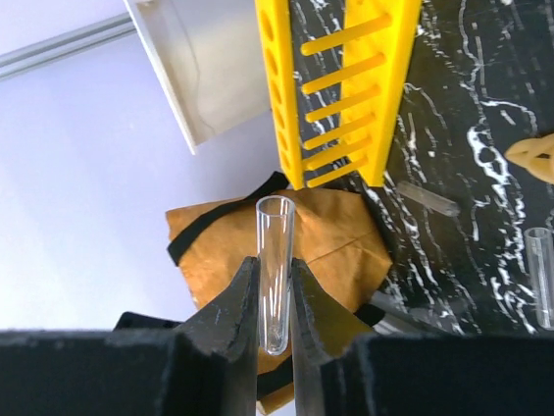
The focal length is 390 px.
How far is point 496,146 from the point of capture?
245 millimetres

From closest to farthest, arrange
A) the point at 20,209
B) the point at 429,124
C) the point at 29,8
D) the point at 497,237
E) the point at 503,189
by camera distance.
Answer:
the point at 503,189, the point at 497,237, the point at 429,124, the point at 29,8, the point at 20,209

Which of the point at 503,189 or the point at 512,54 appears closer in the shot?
the point at 512,54

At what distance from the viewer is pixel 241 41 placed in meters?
0.487

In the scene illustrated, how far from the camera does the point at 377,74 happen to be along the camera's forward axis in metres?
0.319

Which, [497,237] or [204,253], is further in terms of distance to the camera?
[204,253]

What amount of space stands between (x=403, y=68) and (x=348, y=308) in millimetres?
344

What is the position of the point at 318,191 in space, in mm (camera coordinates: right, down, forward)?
(62, -24, 574)

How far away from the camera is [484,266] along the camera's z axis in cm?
31.1

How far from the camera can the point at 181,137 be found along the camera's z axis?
0.814 m

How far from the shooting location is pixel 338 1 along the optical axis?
0.358 meters

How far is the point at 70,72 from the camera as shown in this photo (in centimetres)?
79.0

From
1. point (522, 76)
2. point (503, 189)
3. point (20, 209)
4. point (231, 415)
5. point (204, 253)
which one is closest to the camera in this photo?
point (231, 415)

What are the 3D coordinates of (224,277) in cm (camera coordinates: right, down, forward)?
(-7.8, 10.2, 56.3)

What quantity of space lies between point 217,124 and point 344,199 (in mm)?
268

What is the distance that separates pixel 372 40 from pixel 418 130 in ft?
0.268

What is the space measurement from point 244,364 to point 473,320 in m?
0.361

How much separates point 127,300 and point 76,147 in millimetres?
328

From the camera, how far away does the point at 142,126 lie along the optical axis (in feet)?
2.639

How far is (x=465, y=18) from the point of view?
0.744 feet

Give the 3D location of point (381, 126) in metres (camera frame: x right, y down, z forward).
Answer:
(0.096, -0.075, 0.352)

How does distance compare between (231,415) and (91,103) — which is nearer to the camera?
(231,415)

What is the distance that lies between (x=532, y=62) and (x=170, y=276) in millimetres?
728
